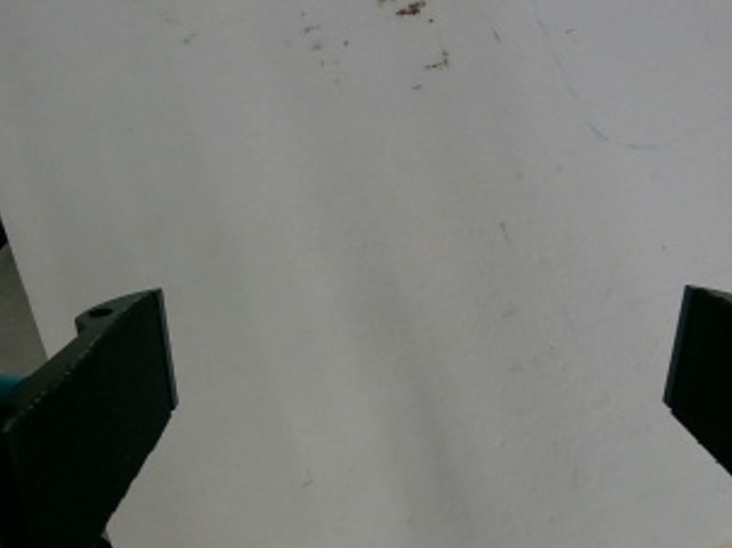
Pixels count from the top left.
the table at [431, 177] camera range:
269 mm
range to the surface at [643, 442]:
258 mm
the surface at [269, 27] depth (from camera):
275 mm
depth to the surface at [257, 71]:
273 mm
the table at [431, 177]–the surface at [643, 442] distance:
169 mm
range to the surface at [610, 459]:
257 mm
